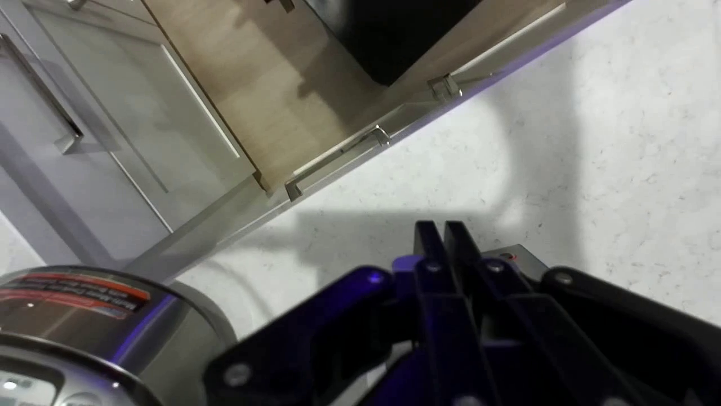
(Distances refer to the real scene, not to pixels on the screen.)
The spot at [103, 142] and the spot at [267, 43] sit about 744 millimetres from each other.
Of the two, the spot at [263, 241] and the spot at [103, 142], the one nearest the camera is the spot at [263, 241].
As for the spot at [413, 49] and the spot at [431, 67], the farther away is the spot at [431, 67].
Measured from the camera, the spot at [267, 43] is 1219 millimetres away.
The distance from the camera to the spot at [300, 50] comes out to 1227 millimetres.
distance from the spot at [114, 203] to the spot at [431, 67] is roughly 959 millimetres
